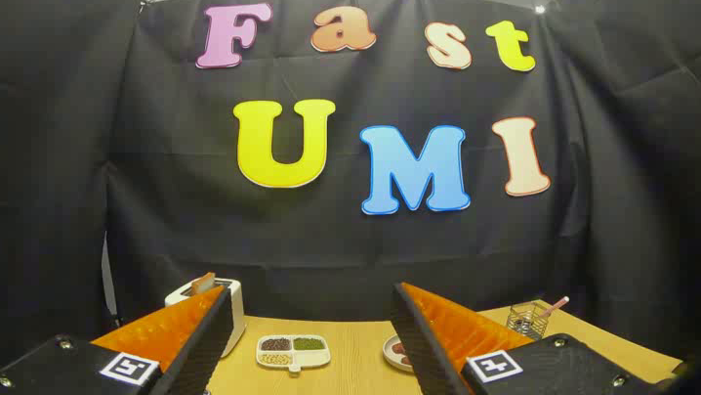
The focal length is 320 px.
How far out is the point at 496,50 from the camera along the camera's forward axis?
1.022m

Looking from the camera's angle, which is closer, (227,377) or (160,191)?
(227,377)

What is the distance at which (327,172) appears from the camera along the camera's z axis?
0.933 meters

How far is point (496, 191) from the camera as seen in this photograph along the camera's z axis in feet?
3.151

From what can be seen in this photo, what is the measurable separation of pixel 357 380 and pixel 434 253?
0.513 metres

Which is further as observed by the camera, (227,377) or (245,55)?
(245,55)

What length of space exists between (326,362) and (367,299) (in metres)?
0.335

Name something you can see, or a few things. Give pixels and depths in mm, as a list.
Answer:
- light wooden desk (353, 373): 554 mm

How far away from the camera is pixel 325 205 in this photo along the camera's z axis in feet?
3.030

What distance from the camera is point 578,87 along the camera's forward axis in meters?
0.951

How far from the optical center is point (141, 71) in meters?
0.862

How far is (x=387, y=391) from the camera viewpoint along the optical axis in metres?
0.480

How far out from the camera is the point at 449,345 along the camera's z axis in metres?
0.103

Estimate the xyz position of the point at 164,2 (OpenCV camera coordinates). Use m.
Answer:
(-0.738, -0.894, 0.898)

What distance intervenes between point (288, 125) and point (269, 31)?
0.430 m

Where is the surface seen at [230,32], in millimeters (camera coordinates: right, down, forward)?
(-419, -673, 946)

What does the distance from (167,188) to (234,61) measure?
537 millimetres

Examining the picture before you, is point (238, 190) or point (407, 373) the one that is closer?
point (407, 373)
